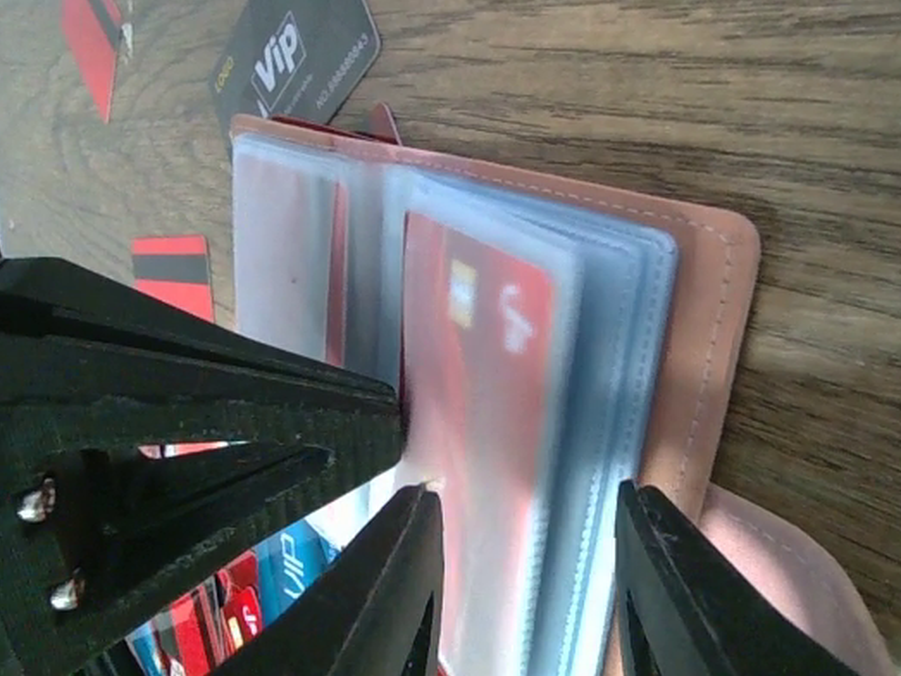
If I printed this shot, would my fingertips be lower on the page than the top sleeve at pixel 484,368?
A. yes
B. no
A. yes
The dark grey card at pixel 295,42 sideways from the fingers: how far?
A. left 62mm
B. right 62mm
A. left 62mm
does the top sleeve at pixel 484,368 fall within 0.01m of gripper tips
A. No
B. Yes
A. No
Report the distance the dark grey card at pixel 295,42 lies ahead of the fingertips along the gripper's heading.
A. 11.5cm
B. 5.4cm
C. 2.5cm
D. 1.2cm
A. 11.5cm
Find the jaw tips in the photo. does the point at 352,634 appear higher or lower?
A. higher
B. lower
B. lower
